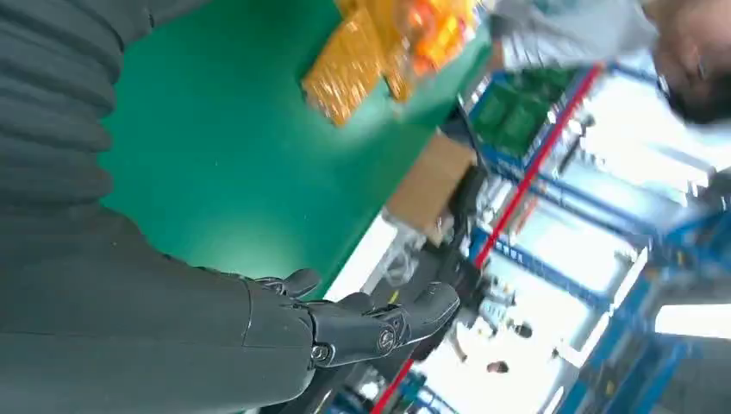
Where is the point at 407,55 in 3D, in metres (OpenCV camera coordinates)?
(0.064, -0.238, 0.575)

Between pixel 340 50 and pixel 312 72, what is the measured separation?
4.8 cm

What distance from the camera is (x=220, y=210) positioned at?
444 mm

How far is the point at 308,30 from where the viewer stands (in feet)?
1.359

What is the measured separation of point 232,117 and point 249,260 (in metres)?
0.231

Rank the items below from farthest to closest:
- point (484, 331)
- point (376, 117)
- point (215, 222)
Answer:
point (484, 331), point (376, 117), point (215, 222)

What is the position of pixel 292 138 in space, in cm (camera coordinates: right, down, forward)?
(-9.5, -9.3, 48.6)

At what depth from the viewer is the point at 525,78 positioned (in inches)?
104.59

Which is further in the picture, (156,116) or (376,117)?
(376,117)

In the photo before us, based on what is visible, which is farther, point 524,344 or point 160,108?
point 524,344

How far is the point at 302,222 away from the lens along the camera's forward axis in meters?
0.610

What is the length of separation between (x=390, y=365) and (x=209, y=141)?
0.810 m

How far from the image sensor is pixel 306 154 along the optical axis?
1.738 ft

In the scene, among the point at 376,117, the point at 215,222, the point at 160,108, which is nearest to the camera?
the point at 160,108

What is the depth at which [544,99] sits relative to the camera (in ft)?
8.530

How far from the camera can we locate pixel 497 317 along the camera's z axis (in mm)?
3931

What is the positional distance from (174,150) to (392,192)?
0.562 metres

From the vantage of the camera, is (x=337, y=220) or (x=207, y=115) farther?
(x=337, y=220)

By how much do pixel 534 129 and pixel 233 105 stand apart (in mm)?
2515

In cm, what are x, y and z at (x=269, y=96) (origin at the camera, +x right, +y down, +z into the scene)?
(-10.7, -12.7, 41.6)

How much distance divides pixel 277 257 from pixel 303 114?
0.243 meters

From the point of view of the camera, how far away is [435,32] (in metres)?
0.533

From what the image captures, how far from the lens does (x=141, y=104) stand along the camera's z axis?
0.306 metres
